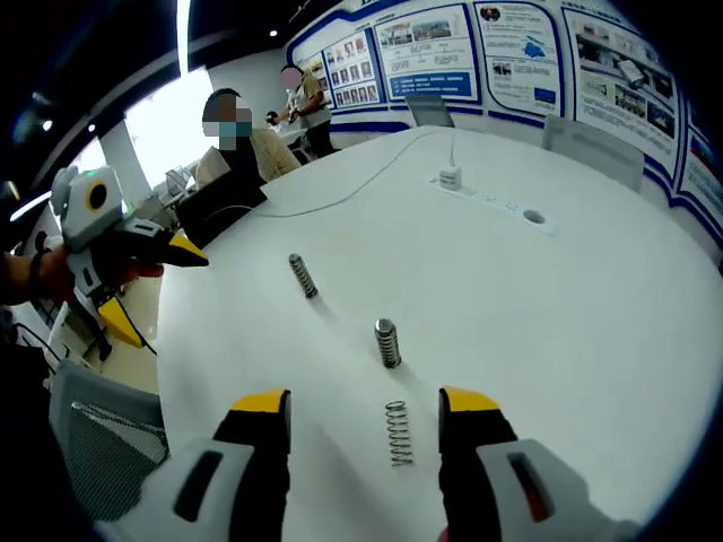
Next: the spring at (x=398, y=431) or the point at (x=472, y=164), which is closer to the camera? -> The spring at (x=398, y=431).
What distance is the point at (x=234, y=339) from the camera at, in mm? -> About 250mm.
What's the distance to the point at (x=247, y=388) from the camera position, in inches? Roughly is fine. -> About 8in.
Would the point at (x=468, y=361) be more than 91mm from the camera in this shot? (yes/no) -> Yes.
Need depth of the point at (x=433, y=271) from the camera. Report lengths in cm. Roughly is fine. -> About 27cm.
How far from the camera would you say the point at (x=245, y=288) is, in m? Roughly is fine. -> About 0.31m.
